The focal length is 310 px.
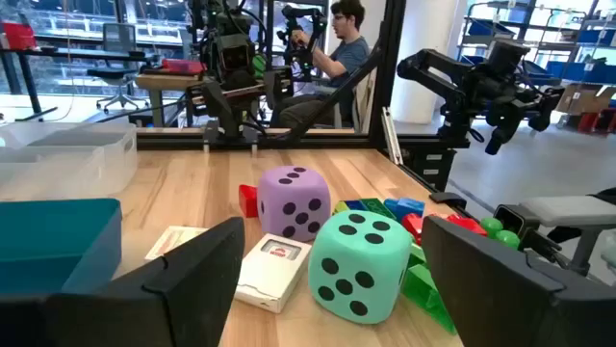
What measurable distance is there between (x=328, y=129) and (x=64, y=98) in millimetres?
4345

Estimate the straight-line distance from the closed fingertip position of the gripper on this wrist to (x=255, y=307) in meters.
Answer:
0.23

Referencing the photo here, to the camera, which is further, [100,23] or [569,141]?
[569,141]

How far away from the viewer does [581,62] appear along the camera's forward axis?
4.32 meters

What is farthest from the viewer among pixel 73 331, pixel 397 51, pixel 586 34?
pixel 586 34

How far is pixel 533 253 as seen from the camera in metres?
0.40

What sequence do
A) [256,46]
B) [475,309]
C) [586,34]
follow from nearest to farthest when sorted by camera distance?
1. [475,309]
2. [256,46]
3. [586,34]

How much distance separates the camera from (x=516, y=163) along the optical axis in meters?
3.33

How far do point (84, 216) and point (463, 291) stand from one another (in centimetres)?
38.5

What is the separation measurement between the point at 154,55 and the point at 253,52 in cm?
400.3

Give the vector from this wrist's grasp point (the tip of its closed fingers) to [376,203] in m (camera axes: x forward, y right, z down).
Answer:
(0.343, 0.087, 0.021)

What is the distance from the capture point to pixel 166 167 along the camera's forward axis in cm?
60.5

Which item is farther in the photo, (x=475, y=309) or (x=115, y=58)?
(x=115, y=58)

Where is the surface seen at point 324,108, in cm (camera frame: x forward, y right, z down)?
(73.1, 3.5, -15.9)

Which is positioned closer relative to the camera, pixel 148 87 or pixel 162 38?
pixel 148 87

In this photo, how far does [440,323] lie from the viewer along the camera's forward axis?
298mm

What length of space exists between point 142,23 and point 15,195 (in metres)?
4.08

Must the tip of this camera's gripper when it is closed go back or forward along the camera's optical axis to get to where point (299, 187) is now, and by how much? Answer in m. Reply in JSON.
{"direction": "forward", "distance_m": 0.267}

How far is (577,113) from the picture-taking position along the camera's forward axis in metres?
4.55

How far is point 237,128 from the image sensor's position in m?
0.71

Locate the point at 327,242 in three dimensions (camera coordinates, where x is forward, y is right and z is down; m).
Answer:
(0.281, 0.016, 0.059)

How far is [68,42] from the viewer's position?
3.60 meters

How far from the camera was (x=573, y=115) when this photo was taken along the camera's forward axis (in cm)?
458.1

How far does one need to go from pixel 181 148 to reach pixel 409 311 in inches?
23.04

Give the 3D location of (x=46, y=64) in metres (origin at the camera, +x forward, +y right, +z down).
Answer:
(3.592, -3.068, -1.307)

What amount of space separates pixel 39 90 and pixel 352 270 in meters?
4.86

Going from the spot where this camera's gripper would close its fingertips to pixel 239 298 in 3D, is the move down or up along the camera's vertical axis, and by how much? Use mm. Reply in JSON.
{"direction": "down", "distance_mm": 98}
